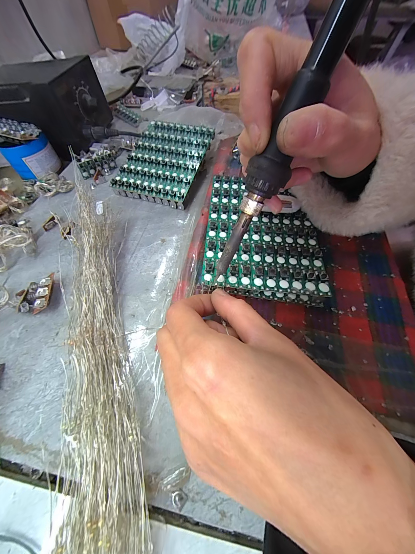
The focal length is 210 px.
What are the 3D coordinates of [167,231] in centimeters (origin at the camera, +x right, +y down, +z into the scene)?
(-4.5, -5.1, 22.0)

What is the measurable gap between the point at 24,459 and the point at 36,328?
3.30 inches

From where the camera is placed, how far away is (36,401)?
5.52 inches

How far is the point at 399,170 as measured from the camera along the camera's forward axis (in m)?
0.124

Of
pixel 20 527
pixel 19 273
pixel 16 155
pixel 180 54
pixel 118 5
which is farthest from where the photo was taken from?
pixel 118 5

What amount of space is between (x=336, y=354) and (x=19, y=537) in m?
0.216

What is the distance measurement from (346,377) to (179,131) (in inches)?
12.60

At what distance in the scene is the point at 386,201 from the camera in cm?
13.5

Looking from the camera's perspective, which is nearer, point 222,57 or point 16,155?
point 16,155

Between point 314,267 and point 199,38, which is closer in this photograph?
point 314,267

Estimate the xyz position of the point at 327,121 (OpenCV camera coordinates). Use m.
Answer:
(0.051, -0.067, 0.088)

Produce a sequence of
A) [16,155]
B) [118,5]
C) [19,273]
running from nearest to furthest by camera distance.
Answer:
[19,273]
[16,155]
[118,5]

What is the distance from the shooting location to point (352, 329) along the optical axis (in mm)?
175

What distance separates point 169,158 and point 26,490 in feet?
1.002

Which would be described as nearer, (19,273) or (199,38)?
(19,273)

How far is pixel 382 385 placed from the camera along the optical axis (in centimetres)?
15.6

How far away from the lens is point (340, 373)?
158mm

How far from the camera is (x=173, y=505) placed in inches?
4.77

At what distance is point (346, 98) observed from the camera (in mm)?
103

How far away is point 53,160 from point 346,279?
379 millimetres

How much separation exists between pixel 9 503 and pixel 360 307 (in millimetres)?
267

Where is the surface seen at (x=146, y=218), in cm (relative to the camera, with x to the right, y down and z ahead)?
(-7.2, -6.8, 22.9)

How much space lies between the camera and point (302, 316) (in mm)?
177
